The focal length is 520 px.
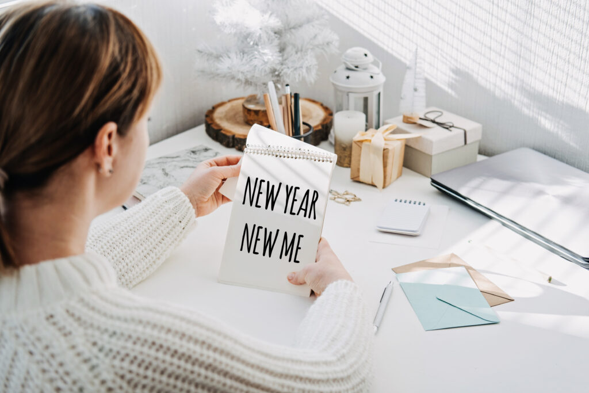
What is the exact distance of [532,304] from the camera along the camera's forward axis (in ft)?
2.74

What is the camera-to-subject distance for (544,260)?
94 centimetres

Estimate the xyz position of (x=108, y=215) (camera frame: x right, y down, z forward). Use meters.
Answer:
(-0.38, 0.04, 1.08)

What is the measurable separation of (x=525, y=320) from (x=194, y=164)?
2.62 ft

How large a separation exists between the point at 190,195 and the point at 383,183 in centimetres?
45

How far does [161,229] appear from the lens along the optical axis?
93cm

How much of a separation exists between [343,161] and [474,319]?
0.58m

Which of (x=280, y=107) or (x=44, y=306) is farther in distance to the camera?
(x=280, y=107)

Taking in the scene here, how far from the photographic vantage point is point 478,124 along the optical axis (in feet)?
4.12

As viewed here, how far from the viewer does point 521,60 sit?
124 cm

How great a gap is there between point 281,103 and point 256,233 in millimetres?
530

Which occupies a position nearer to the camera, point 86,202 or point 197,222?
point 86,202

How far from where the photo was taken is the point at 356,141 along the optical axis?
46.9 inches

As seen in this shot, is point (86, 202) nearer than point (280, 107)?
Yes

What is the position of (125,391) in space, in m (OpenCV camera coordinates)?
(-0.17, 0.20, 0.53)

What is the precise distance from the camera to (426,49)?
1.40 metres

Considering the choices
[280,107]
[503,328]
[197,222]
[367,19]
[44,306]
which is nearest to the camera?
[44,306]

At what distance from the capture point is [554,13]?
1154 millimetres

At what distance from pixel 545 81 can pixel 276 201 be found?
0.74m

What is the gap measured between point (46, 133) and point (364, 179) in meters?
0.79

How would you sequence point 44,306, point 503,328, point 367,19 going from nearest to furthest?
point 44,306 → point 503,328 → point 367,19

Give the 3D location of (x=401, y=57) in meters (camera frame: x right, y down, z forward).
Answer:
(0.29, -0.38, 1.45)

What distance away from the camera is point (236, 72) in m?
1.29
